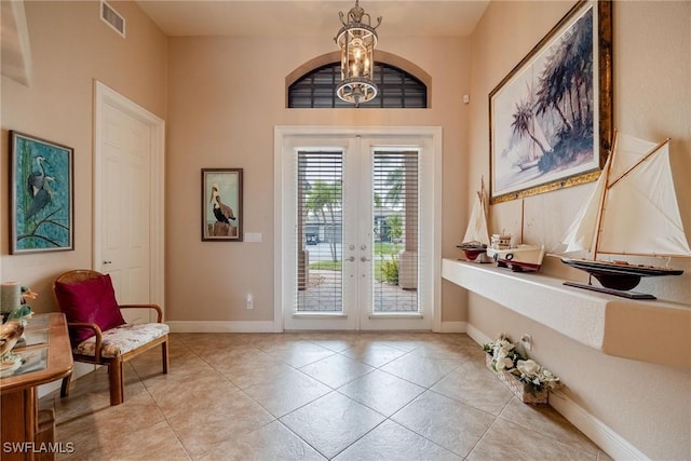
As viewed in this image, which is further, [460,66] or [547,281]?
[460,66]

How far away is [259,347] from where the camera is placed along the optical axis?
10.2ft

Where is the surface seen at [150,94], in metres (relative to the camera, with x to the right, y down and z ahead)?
(-2.22, -1.55, 3.24)

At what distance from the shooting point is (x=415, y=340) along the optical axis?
10.8ft

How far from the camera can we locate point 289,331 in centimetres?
354

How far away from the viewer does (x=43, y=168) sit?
2119mm

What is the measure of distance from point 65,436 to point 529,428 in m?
2.92

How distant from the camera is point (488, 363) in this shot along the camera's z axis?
2604 mm

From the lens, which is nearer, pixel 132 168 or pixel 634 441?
pixel 634 441

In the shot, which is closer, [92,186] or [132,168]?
[92,186]

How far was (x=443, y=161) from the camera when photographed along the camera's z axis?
3498mm

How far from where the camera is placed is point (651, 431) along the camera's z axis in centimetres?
143

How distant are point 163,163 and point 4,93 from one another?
60.6 inches

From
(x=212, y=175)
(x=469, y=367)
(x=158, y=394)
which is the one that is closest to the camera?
(x=158, y=394)

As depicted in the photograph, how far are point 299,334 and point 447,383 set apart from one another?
1793 mm

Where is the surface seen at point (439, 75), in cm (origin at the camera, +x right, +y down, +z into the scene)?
(116, -191, 351)

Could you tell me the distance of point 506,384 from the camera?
7.55 ft

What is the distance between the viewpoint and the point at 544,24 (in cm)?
217

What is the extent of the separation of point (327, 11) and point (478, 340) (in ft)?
13.1

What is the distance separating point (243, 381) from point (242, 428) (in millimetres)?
592

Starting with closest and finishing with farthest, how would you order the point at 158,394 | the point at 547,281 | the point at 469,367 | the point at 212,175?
the point at 547,281 < the point at 158,394 < the point at 469,367 < the point at 212,175

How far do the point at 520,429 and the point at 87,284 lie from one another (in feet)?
11.1

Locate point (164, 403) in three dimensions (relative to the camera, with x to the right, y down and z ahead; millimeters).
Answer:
(-1333, 1274, 2100)
